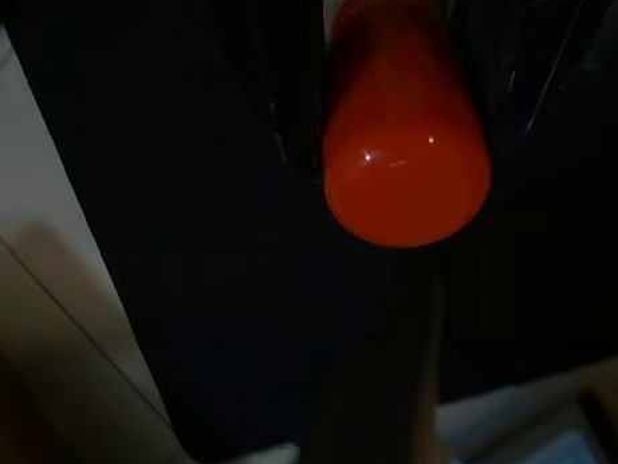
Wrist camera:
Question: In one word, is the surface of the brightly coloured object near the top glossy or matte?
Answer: Glossy

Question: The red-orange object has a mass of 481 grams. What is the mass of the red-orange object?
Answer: The red-orange object has a mass of 481 grams.

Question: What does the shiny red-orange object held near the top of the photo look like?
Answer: A plastic bottle or cap

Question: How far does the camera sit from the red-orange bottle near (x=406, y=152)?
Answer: 6.8cm

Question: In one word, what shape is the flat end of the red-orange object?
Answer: Round

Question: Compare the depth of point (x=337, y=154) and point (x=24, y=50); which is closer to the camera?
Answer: Point (x=337, y=154)

